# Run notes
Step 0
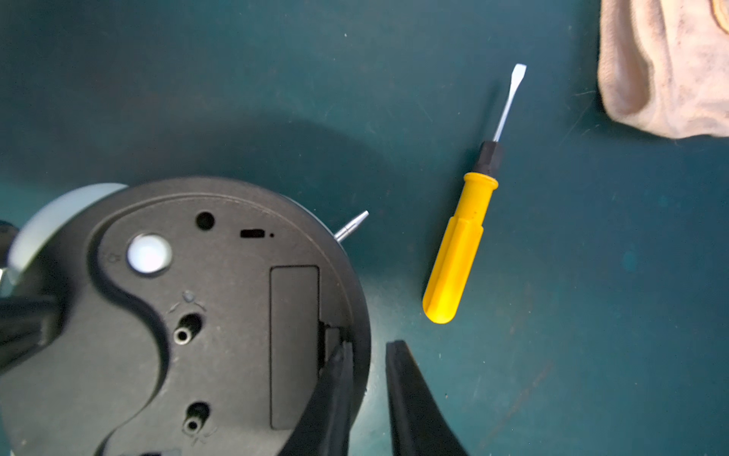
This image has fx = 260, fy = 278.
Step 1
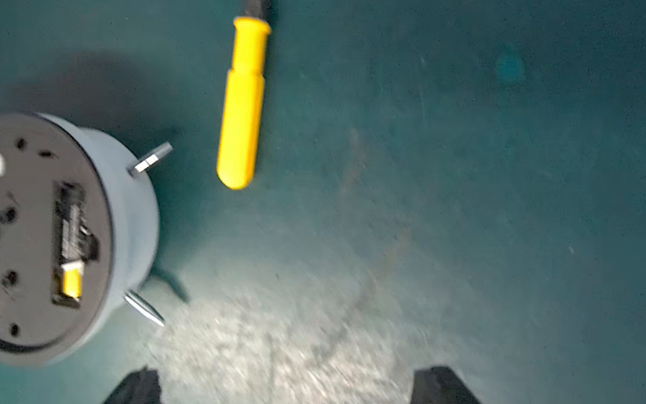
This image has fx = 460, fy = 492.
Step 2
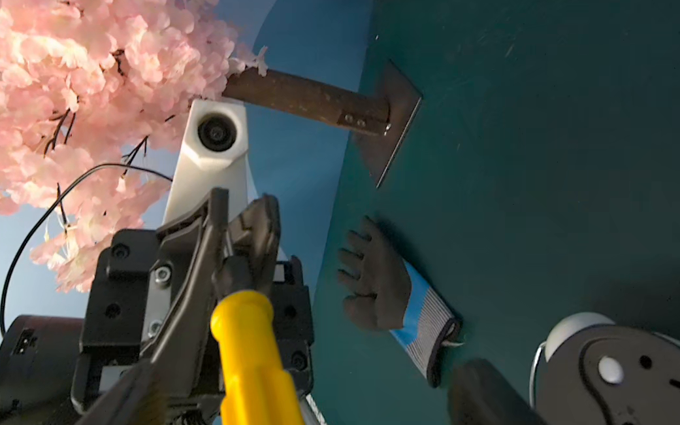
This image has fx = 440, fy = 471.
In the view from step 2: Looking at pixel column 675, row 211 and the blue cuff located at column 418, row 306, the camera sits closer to pixel column 675, row 211.
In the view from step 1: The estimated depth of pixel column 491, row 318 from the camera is 23.0 centimeters.
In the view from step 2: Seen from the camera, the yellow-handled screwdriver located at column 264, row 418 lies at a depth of 9.8 centimeters.
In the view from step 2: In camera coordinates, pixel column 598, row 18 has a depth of 36.4 centimeters.
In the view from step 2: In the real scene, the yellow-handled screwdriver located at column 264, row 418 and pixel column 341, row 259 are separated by 58.2 centimeters, point to point.
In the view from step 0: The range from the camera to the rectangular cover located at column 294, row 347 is 9.3 centimeters.
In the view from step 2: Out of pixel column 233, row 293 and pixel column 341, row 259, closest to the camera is pixel column 233, row 293.
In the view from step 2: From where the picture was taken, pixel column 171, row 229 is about 19.1 centimeters away.
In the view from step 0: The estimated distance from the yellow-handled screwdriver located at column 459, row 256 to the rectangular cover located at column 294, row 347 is 9.7 centimeters.
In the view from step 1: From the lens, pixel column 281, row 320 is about 25.1 centimeters away.
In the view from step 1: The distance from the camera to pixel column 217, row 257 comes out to 25.6 centimeters.
